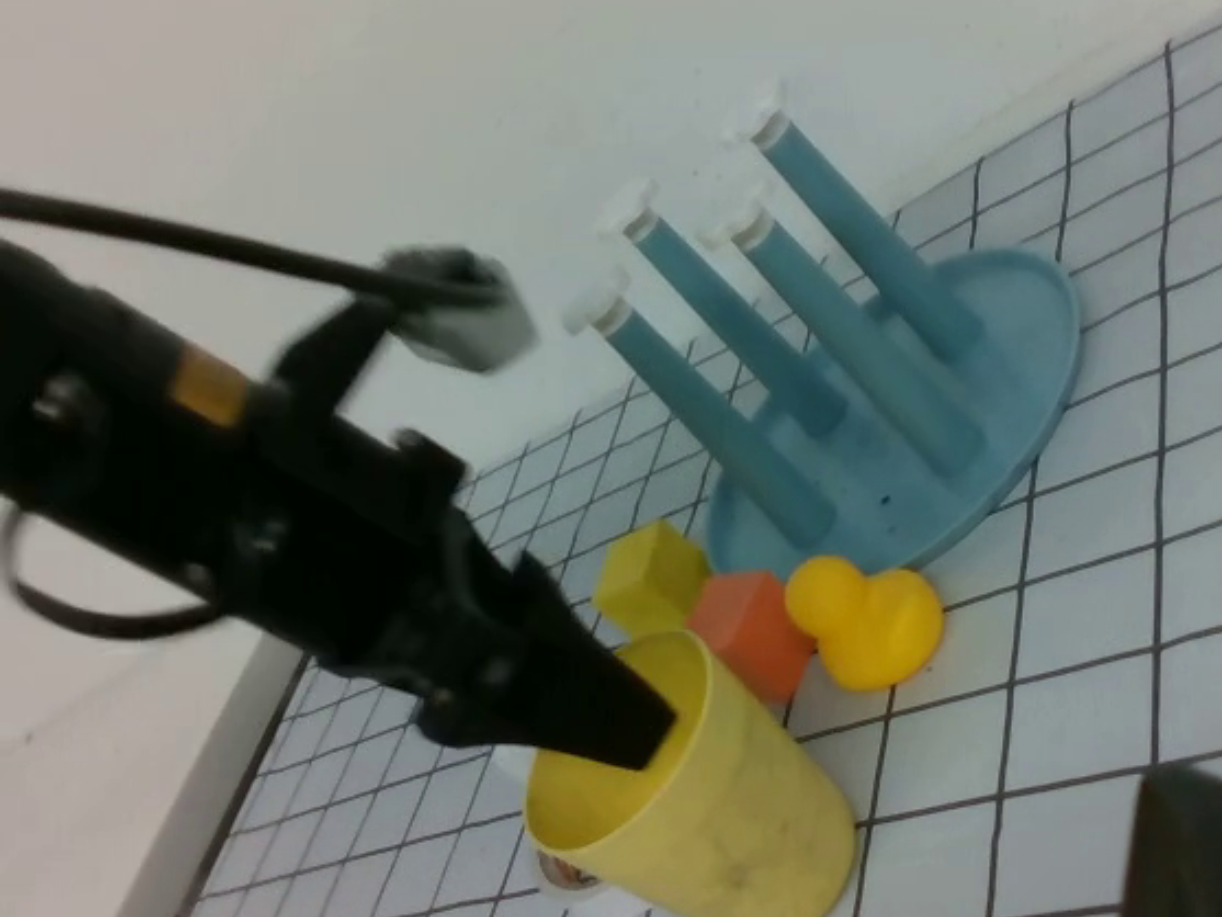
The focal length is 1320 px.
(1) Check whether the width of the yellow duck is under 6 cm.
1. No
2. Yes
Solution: 2
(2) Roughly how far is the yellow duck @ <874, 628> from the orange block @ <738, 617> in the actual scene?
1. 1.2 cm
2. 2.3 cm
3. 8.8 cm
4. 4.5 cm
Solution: 4
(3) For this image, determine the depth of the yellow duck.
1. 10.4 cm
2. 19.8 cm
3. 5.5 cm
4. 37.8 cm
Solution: 4
